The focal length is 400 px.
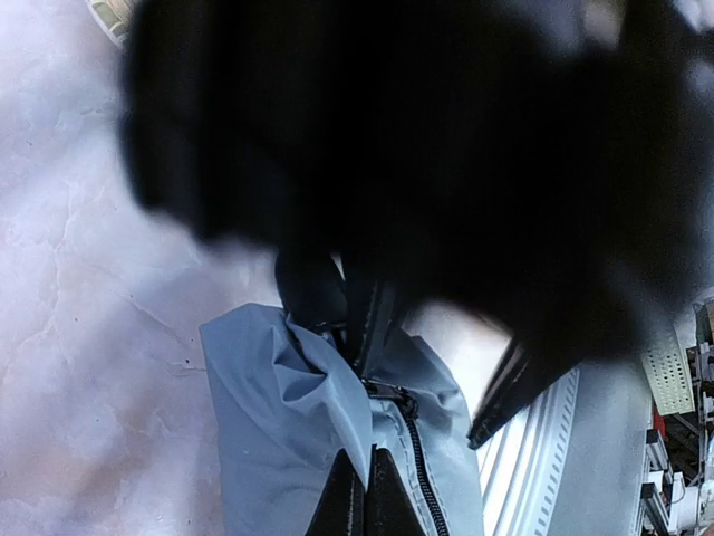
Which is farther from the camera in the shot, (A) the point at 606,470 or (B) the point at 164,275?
(A) the point at 606,470

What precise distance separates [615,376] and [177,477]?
22.44 inches

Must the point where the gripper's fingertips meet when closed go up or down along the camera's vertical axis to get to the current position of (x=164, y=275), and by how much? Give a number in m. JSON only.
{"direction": "up", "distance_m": 0.048}

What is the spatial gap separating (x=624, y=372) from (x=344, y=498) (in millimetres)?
630

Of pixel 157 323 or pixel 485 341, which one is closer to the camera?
pixel 157 323

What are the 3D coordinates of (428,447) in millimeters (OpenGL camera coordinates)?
(22, -54, -111)

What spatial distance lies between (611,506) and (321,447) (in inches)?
20.58

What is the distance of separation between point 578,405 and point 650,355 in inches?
14.32

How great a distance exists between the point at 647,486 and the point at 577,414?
1.213 ft

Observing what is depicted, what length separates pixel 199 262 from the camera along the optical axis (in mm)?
164

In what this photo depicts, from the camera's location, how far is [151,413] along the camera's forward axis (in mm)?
131

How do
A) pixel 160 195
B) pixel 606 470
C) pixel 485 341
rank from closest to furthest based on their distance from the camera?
pixel 160 195 < pixel 485 341 < pixel 606 470

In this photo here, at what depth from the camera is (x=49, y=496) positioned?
3.71 inches

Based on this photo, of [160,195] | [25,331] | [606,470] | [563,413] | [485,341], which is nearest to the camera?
[25,331]

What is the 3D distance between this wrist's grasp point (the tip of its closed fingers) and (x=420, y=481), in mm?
23

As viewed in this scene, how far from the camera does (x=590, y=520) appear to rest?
0.333m

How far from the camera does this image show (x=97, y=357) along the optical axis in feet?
0.407

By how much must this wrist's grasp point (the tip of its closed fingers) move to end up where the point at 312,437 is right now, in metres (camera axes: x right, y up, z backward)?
(-0.015, 0.001, -0.015)

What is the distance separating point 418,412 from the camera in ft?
0.375

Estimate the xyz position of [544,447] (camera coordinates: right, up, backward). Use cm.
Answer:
(16.6, -15.8, -30.0)

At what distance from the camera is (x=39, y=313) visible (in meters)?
0.113

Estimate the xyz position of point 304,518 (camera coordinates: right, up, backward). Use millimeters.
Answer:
(-17, -80, -108)

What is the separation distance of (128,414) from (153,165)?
106 mm

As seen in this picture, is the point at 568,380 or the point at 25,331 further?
the point at 568,380

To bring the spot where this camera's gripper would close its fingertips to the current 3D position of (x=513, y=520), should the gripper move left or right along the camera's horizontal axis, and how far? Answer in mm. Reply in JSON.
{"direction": "right", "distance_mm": 120}

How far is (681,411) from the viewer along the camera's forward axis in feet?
1.952

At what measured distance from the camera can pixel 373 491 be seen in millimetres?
71
